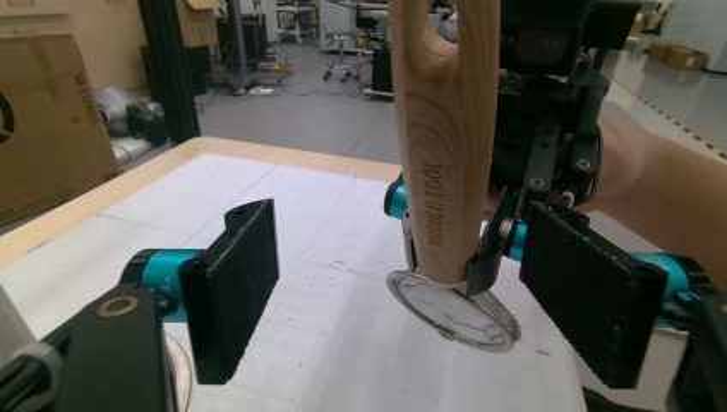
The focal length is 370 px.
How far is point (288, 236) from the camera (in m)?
0.410
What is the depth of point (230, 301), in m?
0.076
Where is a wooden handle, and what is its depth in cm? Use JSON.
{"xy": [444, 72], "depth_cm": 8.0}
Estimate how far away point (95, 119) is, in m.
1.614
